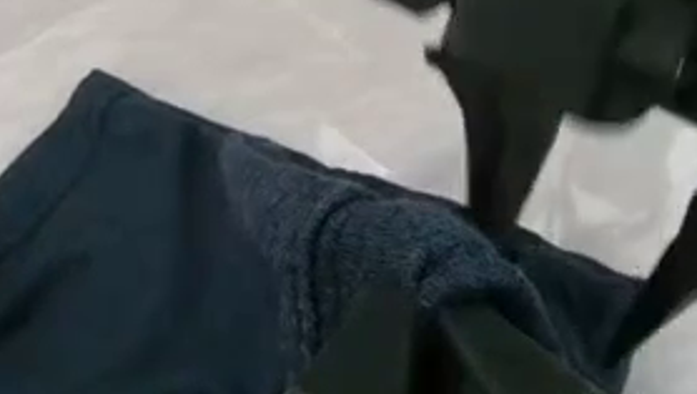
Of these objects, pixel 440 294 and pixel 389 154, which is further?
pixel 389 154

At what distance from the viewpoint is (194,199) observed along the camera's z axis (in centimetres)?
32.1

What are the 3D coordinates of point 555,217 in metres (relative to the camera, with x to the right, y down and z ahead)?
(0.084, 0.008, 0.331)

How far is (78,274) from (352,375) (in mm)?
251

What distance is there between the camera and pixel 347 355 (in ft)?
0.275

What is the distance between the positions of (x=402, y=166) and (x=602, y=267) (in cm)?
9.3

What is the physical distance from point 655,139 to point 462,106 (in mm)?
142

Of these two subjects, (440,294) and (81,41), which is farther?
(81,41)

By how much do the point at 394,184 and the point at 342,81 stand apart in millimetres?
62

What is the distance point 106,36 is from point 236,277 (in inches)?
6.26

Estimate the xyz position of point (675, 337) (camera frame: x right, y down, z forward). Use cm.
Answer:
(12.3, 5.3, 30.7)

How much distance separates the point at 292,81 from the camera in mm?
375

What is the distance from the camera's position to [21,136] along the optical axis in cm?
35.8

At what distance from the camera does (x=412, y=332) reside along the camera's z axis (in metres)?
0.090

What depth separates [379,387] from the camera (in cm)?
7.6

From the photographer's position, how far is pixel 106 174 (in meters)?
0.332

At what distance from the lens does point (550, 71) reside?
0.585ft

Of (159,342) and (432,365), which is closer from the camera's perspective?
(432,365)

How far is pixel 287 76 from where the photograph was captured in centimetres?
37.6

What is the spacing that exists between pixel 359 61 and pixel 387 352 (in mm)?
307

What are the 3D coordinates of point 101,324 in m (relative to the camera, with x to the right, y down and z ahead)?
(-0.090, 0.047, 0.296)
